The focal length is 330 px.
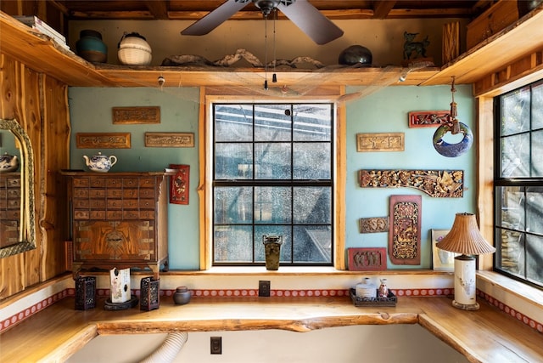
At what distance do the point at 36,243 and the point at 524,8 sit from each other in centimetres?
347

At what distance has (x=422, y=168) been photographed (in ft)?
9.18

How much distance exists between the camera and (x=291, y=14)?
5.30 feet

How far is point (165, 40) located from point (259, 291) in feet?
7.44

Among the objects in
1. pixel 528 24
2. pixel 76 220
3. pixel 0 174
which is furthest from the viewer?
pixel 76 220

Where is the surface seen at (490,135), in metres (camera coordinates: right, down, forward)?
(1.80, -0.38, 2.72)

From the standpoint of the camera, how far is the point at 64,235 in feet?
9.00

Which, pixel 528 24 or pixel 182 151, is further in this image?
pixel 182 151

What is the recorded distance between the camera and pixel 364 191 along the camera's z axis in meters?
2.81

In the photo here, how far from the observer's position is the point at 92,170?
2.57 m

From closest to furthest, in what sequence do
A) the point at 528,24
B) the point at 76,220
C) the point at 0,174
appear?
the point at 528,24 < the point at 0,174 < the point at 76,220

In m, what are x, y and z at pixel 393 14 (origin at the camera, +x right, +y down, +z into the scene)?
(1.02, -1.39, 2.77)

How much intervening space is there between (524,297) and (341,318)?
119 centimetres

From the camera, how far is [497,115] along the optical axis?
2697mm

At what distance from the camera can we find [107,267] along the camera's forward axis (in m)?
2.53

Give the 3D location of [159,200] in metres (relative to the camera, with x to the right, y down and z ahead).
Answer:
(-0.86, 0.14, 2.54)

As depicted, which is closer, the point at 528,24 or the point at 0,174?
the point at 528,24

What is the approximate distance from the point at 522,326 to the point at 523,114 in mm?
1475

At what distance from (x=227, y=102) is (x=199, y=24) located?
1.16m

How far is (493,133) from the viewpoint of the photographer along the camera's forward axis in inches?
107

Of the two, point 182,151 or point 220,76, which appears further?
point 182,151

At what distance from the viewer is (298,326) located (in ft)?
7.62

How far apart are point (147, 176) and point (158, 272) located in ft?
2.41
